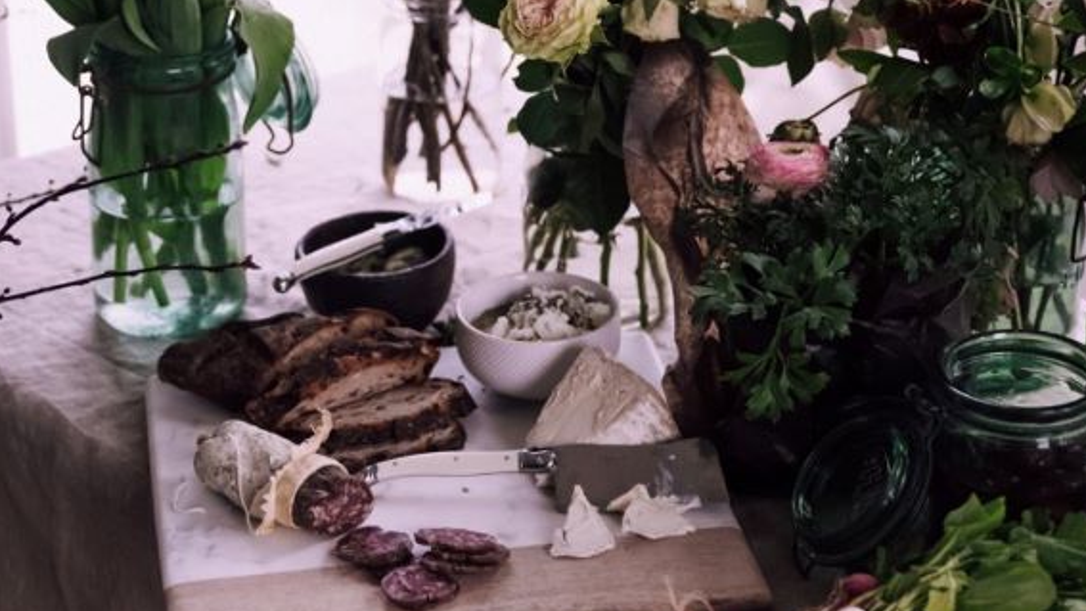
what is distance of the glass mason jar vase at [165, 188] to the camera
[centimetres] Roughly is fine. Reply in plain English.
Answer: The glass mason jar vase at [165, 188] appears at a camera distance of 195 centimetres.
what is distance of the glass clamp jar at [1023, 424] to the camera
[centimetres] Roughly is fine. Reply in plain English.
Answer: The glass clamp jar at [1023, 424] appears at a camera distance of 161 centimetres.
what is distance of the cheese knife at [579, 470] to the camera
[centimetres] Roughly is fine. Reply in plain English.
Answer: The cheese knife at [579, 470] appears at a camera distance of 176 centimetres.
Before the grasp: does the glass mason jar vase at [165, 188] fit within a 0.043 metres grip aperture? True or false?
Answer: False.
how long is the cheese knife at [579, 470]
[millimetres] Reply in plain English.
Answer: Lengthwise, the cheese knife at [579, 470] comes in at around 208 millimetres.
